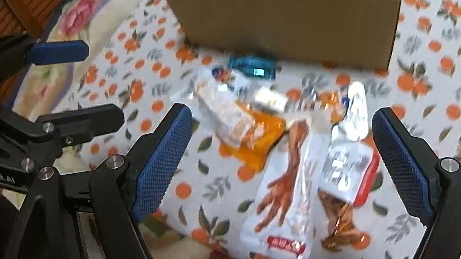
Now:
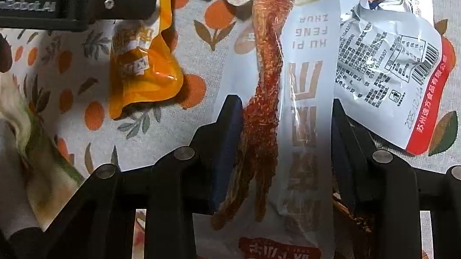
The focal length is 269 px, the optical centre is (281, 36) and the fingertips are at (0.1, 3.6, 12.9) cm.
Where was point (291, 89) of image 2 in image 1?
[303, 171]
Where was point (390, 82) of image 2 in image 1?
[343, 173]
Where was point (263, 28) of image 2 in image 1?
[293, 142]
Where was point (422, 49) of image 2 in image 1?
[359, 157]
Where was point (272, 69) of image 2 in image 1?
[295, 162]
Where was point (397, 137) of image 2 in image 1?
[347, 198]
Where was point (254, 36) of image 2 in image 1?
[288, 145]
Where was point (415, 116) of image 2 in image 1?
[357, 188]
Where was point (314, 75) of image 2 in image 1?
[313, 166]
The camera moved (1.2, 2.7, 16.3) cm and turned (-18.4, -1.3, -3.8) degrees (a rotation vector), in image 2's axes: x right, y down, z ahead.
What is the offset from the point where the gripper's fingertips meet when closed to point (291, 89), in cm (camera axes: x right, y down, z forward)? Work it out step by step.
Same point in image 1: (303, 171)
Lens distortion: too large to triangulate
Depth by eye ≈ 11.8 cm
Right of the camera = (x - centre x) × depth / focal length = (291 - 281) × 11.8 / 269 = 0.4 cm
Down from the camera = (y - centre y) × depth / focal length = (89 - 36) × 11.8 / 269 = 2.3 cm
From the fingertips = (right, down, depth) - fingertips = (0.4, 2.3, 11.8) - (0.1, 3.6, 12.9) = (0.3, -1.3, -1.1) cm
Between the fingers? maybe
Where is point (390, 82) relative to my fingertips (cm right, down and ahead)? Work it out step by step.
Same point in image 1: (343, 173)
Lens distortion: large, but it has little effect on this depth
Corrected for the turn = (343, 173) rotated by (18.4, 1.3, 3.8) degrees = (337, 81)
Parallax in x = 337 - 390 = -53 px
Pixels from centre = 337 - 281 = 56 px
Depth = (focal length × move right - pixels from centre × move ahead) / parallax = (269 × 1.2 - 56 × 16.3) / (-53) = (322.8 - 912.8) / (-53) = -590 / (-53) = 11.1 cm
Right of the camera ≈ 4.8 cm
Down from the camera ≈ 2.0 cm
From the fingertips = (right, down, depth) - fingertips = (4.8, 2.0, 11.1) - (0.1, 3.6, 12.9) = (4.7, -1.6, -1.8) cm
Between the fingers? no
